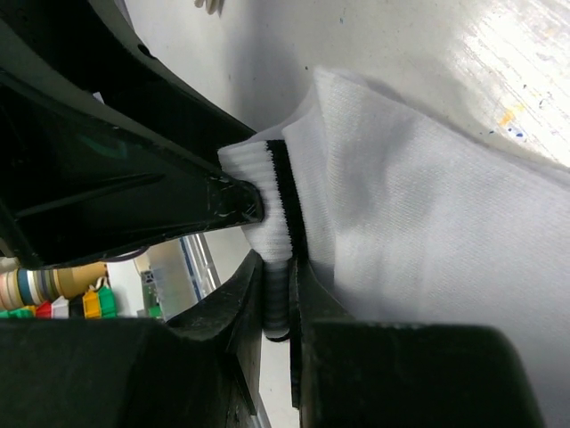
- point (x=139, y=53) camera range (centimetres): 14.9
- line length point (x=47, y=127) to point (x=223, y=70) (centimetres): 11.7
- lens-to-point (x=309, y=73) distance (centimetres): 13.0
